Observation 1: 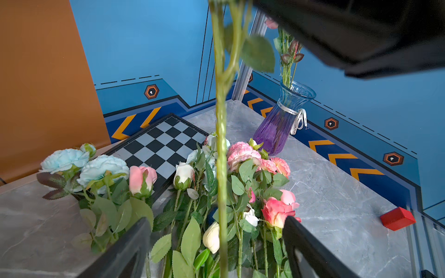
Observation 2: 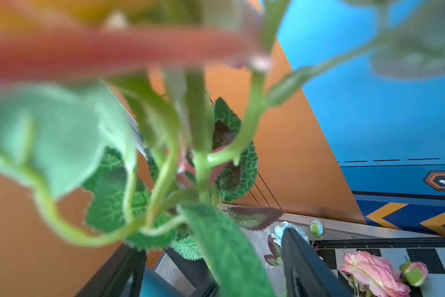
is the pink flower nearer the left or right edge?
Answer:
Right.
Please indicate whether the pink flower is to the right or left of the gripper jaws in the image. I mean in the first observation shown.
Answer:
Left.
